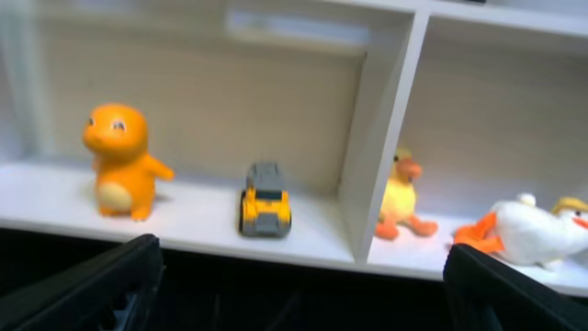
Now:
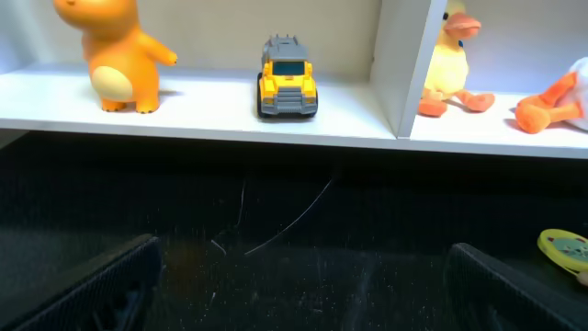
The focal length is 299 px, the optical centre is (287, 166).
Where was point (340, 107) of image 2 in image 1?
[310, 224]
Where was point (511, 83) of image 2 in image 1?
[453, 208]
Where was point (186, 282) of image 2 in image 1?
out of view
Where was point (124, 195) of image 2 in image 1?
hidden
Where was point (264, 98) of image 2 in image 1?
[245, 220]
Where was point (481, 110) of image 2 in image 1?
[428, 236]
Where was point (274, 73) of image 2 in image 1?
[256, 198]
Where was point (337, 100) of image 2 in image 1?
[309, 216]
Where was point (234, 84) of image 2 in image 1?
[220, 193]
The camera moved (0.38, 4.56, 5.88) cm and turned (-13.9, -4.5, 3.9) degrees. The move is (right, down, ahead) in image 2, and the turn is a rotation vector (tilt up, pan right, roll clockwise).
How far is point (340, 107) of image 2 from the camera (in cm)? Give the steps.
Same point in image 1: (310, 224)
Lens distortion: small
With the camera's turn undone = (310, 224) rotated by (13.9, 4.5, -3.9) degrees = (335, 148)
Shift in y = 148 - 107 = 41 px
Pixels from centre = 148 - 166 = -18 px
Depth = (focal length * move down - pixels from centre * move ahead) / shift = (299 * 4.56 - (-18) * 5.88) / 41 = (1363.44 - (-105.84)) / 41 = 1469.28 / 41 = 35.8 cm
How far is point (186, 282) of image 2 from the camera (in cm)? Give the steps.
Same point in image 1: out of view, so can't triangulate
Depth by eye ≈ 25.3 cm
